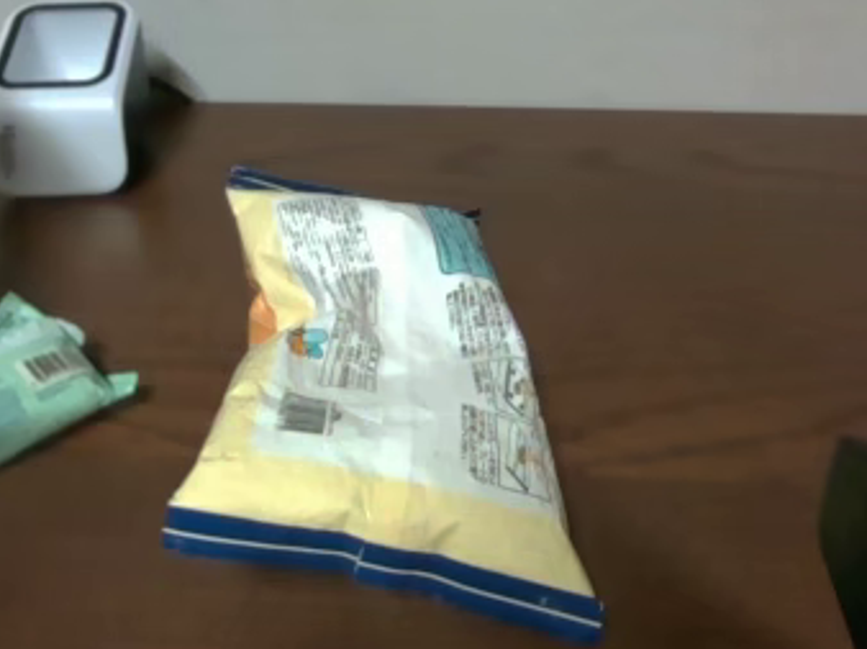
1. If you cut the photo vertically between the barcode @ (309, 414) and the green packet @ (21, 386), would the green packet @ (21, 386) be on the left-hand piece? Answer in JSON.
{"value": "yes"}
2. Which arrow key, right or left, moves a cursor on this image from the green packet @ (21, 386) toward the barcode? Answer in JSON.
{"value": "right"}
